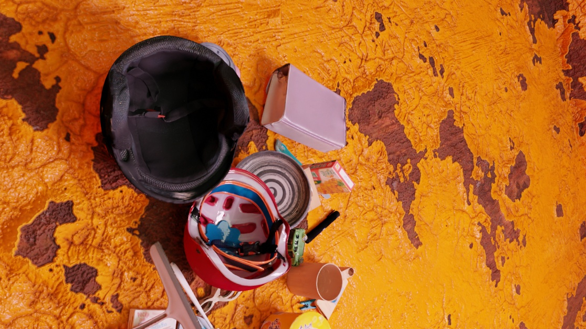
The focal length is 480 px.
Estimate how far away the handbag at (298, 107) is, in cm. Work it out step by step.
Edges: (265, 91), (346, 126)
Real size: about 20.4 cm
Size in the image = sqrt((346 - 265)^2 + (126 - 91)^2) = 88 px
Depth = focal length * real size / size in the image = 480 * 20.4 / 88 = 111.3 cm
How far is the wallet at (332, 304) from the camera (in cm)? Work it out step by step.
Edges: (349, 267), (323, 315)
Real size: about 13.3 cm
Size in the image = sqrt((349 - 323)^2 + (315 - 267)^2) = 55 px
Depth = focal length * real size / size in the image = 480 * 13.3 / 55 = 116.1 cm
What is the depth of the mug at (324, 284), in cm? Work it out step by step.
Edges: (287, 276), (345, 284)
Real size: about 13.7 cm
Size in the image = sqrt((345 - 287)^2 + (284 - 276)^2) = 59 px
Depth = focal length * real size / size in the image = 480 * 13.7 / 59 = 111.5 cm
